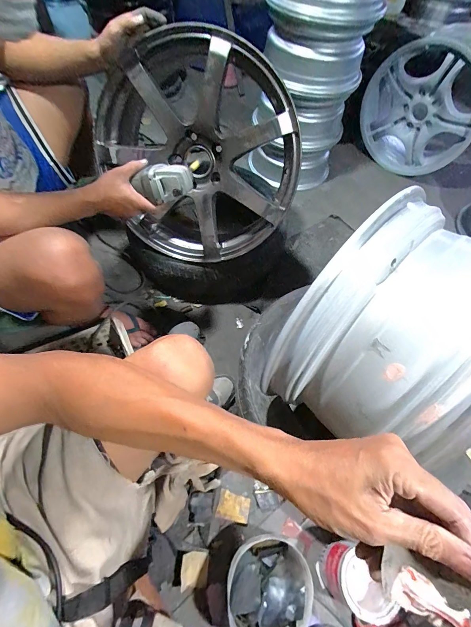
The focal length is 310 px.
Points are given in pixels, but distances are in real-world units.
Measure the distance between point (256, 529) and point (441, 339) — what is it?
1.891ft

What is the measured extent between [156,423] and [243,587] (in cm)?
52.1

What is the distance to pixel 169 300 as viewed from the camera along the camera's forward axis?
96.8 centimetres

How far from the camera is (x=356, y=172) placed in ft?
4.618

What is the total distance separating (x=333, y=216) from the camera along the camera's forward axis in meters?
1.194

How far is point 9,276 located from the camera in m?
0.471

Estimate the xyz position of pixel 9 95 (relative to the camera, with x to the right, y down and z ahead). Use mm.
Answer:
(-540, -522, 734)

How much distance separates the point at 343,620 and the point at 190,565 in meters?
0.314

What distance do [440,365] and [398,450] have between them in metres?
0.186

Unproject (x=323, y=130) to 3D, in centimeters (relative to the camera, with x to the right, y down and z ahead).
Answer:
(30.8, -63.8, 106.9)

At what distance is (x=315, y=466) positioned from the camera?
22.8cm

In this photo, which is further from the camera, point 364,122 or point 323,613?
point 364,122

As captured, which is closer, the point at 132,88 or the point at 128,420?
the point at 128,420

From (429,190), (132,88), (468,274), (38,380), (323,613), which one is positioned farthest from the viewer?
(429,190)

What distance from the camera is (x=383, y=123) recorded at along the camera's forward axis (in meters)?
1.382

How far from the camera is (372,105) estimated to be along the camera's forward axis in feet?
4.489

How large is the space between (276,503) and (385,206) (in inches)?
25.31

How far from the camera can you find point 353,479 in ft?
0.705

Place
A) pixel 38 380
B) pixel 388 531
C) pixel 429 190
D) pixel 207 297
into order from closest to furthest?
pixel 388 531 < pixel 38 380 < pixel 207 297 < pixel 429 190

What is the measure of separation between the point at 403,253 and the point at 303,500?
0.333 metres

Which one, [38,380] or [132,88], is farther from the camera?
[132,88]

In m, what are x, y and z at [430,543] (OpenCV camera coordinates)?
(0.127, 0.150, 0.199)

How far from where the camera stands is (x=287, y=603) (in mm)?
575
